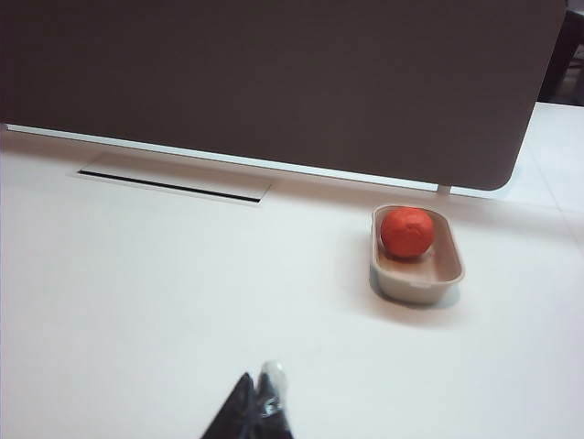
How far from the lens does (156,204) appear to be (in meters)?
0.72

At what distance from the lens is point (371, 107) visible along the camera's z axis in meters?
0.71

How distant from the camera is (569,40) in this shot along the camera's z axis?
1.47 metres

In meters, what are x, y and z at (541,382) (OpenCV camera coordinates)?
(0.260, 0.170, 0.432)

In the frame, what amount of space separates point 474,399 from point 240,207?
454mm

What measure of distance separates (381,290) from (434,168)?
0.30 metres

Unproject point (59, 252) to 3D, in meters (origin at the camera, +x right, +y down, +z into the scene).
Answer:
(-0.332, 0.047, 0.601)

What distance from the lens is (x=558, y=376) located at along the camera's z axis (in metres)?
0.44

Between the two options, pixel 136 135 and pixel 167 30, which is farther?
pixel 136 135

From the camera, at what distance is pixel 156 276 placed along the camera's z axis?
1.841ft

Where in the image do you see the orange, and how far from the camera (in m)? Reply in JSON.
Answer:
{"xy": [405, 231], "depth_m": 0.563}

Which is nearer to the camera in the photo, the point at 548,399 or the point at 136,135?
the point at 548,399

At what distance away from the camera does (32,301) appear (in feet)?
1.69

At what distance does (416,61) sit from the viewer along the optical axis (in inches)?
25.47

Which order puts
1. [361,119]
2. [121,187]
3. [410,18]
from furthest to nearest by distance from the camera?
[121,187], [361,119], [410,18]

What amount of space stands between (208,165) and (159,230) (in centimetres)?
24.5

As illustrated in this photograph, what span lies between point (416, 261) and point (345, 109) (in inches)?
11.48

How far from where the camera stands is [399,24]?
623mm

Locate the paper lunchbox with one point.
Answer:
(415, 276)
